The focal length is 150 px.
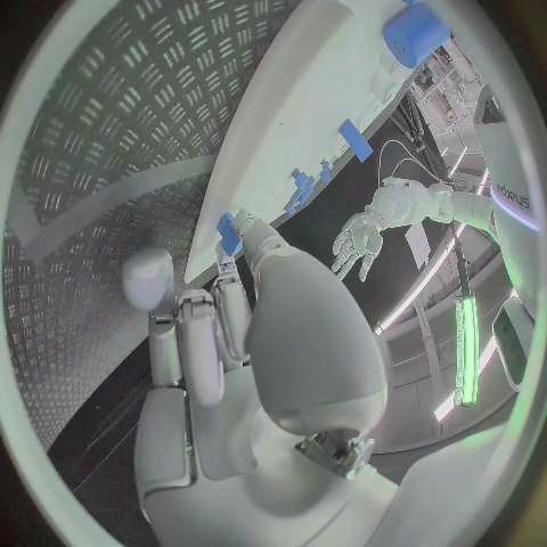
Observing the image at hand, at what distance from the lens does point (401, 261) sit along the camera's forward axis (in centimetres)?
95.7

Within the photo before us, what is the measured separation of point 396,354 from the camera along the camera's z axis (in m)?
1.979

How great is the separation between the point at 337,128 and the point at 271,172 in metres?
0.087

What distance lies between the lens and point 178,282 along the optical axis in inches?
6.13

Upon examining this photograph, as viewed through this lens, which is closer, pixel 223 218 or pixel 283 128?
pixel 283 128

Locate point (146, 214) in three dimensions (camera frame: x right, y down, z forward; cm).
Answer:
(-6.1, -2.4, 6.1)

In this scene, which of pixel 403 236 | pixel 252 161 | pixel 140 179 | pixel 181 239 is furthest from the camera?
pixel 403 236

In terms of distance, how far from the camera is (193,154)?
60 mm

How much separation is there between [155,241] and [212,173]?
4.9 centimetres

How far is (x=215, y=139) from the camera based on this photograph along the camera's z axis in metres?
0.064

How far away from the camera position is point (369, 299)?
1.089 metres

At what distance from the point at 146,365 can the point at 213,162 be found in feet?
2.309

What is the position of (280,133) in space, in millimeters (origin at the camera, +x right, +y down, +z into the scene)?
(6, -57, 66)

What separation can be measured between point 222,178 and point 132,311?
0.392 ft

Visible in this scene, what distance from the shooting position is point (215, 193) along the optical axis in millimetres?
86

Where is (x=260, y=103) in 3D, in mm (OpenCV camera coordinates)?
(-4, -60, 52)

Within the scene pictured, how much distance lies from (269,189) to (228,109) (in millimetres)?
67

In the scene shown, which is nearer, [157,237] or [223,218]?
[157,237]

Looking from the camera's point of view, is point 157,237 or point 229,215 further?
point 229,215

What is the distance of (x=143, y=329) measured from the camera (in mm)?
145

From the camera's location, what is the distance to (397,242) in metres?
0.932

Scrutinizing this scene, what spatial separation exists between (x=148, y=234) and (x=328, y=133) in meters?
0.154

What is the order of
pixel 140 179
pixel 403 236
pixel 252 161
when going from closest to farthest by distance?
pixel 140 179 < pixel 252 161 < pixel 403 236
